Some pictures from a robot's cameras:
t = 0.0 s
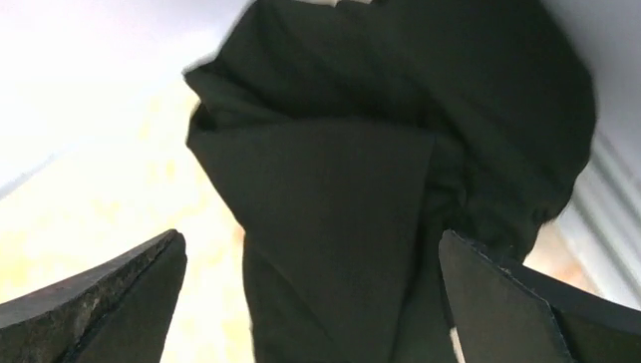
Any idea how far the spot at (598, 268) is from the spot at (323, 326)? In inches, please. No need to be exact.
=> 8 inches.
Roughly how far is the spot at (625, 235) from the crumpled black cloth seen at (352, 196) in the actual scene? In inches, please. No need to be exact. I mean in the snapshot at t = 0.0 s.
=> 8 inches.
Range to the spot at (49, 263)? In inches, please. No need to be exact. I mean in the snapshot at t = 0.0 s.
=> 18 inches.
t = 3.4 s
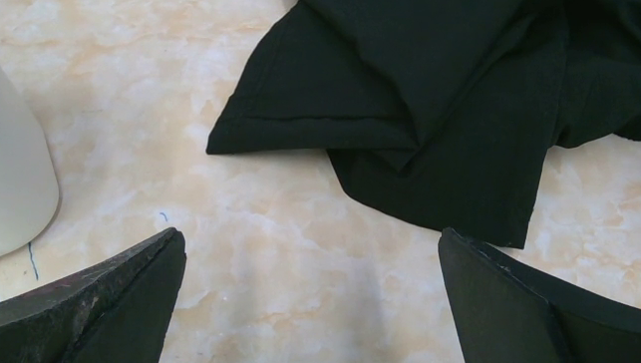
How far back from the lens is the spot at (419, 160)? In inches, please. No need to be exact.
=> 8 inches.
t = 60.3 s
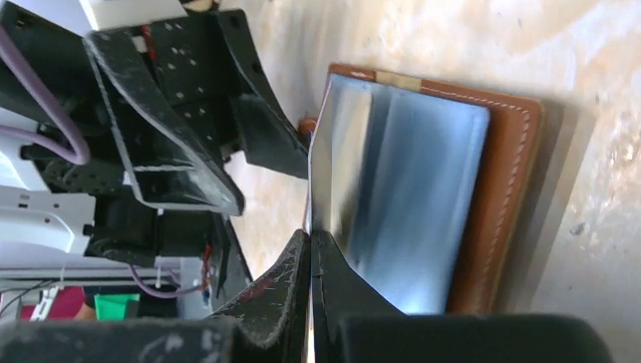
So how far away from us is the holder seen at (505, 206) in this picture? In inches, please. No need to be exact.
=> 5 inches.
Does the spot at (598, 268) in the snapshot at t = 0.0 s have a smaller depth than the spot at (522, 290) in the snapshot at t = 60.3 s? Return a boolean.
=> False
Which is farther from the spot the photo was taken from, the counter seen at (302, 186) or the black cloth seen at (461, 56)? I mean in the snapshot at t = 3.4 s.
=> The counter.
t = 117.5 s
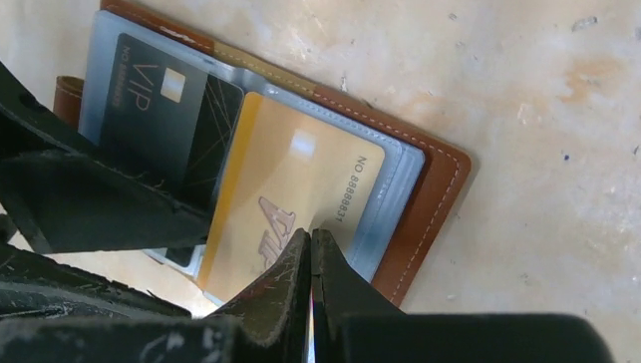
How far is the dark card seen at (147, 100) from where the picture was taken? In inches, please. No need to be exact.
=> 7 inches.
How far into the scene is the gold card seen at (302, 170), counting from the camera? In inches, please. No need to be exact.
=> 6 inches.
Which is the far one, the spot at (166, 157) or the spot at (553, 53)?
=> The spot at (166, 157).
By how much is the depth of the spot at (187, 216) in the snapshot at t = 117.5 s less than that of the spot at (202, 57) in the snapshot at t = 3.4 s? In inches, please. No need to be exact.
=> 5 inches.
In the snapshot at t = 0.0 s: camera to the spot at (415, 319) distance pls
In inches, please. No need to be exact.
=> 11 inches.
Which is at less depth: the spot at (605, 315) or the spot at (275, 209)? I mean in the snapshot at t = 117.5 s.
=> The spot at (605, 315).
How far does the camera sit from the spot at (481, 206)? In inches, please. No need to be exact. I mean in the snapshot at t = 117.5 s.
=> 5 inches.
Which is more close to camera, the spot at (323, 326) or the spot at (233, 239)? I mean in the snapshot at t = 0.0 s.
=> The spot at (323, 326).
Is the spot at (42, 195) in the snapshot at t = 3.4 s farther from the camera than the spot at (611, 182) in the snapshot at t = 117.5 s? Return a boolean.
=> True
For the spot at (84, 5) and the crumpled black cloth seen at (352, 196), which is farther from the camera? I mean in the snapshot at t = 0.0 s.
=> The spot at (84, 5).
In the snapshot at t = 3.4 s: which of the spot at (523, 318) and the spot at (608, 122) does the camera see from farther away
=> The spot at (608, 122).
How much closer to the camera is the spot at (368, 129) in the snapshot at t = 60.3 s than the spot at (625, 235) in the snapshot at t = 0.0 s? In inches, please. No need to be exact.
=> 5 inches.
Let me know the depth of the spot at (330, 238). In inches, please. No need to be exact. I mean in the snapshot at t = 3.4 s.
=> 9 inches.
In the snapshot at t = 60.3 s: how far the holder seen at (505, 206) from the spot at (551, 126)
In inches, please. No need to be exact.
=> 1 inch.
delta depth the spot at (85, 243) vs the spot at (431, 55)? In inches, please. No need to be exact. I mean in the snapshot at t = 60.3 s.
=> 12 inches.
